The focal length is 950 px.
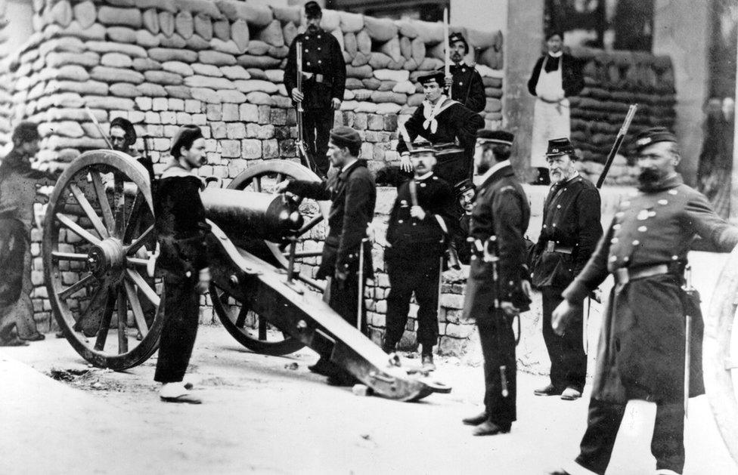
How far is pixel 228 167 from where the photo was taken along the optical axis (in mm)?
5625

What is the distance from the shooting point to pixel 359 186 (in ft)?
16.4

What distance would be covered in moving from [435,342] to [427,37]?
225cm

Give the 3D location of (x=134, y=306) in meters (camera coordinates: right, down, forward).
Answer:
(-1.32, 0.39, 5.34)

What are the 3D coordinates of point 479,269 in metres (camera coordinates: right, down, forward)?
(0.52, 0.15, 4.45)

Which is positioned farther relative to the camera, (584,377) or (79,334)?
(79,334)

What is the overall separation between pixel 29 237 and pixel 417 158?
8.60 ft

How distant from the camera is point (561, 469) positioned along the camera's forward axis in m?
4.33

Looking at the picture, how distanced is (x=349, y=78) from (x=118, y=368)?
89.2 inches

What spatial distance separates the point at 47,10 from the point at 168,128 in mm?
955

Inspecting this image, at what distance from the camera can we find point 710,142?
17.0 feet

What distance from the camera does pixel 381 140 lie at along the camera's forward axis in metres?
5.89

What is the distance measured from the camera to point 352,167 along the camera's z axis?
507cm

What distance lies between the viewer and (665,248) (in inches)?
160

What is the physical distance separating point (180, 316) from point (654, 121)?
274cm

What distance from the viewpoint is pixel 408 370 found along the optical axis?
15.5 feet

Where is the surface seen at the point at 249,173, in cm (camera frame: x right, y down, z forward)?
(-69, -37, 553)

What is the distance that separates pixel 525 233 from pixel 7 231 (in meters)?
3.25

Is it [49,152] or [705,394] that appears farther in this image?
[49,152]

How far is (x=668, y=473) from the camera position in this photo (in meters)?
4.09
